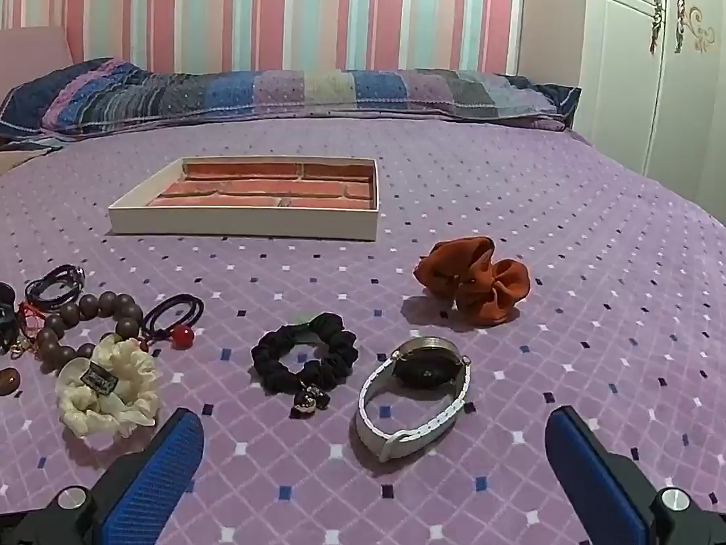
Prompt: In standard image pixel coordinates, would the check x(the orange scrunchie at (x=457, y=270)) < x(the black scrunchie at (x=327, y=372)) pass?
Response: No

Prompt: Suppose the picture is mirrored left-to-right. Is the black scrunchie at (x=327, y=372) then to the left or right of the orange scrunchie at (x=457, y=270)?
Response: Right

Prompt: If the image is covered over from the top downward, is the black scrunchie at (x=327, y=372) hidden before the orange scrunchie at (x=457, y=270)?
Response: No

